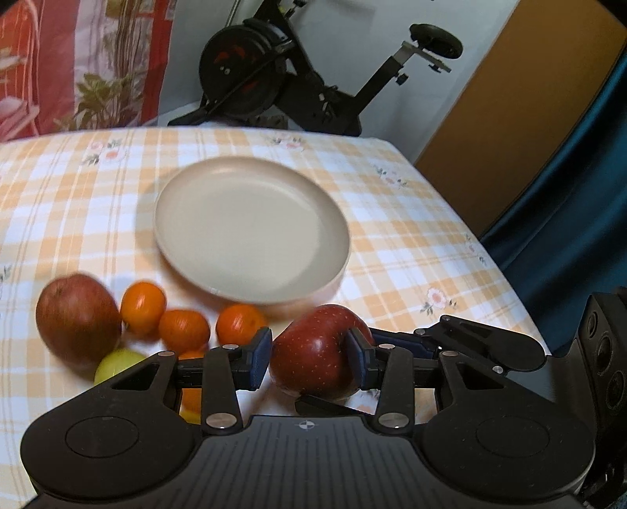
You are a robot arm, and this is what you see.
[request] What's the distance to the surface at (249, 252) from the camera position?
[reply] ~272 mm
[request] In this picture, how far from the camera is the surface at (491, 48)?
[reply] ~484 mm
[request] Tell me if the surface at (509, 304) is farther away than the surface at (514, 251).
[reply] no
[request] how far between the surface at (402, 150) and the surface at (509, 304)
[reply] ~1152 mm
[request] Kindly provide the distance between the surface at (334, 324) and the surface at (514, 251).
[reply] ~833 mm
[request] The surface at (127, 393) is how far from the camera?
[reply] ~63 mm
